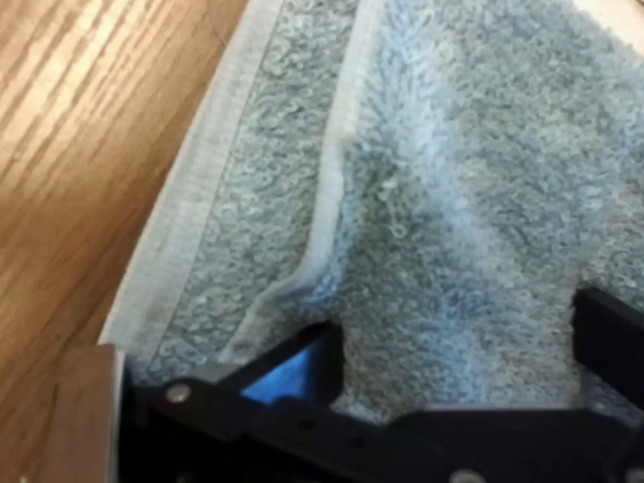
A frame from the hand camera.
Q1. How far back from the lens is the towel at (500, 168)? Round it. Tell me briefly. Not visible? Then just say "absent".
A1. The camera is separated from the towel at (500, 168) by 0.13 meters.

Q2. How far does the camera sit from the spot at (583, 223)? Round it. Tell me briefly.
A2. From the lens, the spot at (583, 223) is about 0.13 meters away.

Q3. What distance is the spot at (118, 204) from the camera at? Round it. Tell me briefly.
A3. The spot at (118, 204) sits 0.13 meters from the camera.

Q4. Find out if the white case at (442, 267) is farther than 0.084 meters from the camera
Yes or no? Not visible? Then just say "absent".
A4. absent

